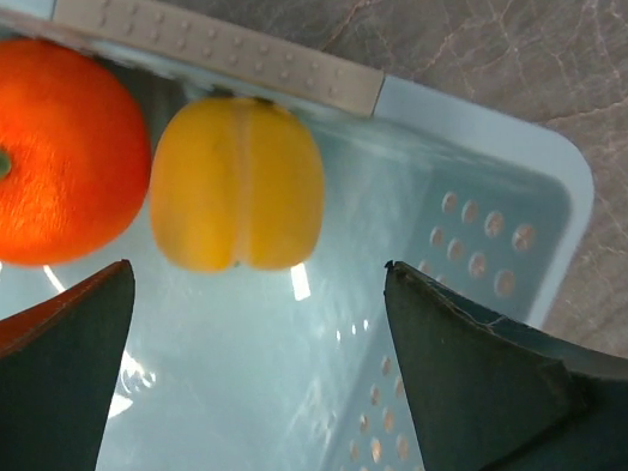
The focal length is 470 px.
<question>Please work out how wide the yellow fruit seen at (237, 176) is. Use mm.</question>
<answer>58 mm or so.</answer>
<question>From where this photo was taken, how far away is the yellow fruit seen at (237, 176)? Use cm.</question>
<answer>About 14.5 cm.</answer>
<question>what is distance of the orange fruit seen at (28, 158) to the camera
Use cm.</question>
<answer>14.0 cm, roughly.</answer>
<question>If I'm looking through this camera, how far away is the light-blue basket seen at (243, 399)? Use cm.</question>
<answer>It's roughly 22.4 cm from the lens.</answer>
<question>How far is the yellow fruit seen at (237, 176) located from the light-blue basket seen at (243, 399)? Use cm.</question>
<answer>Roughly 12.8 cm in a straight line.</answer>
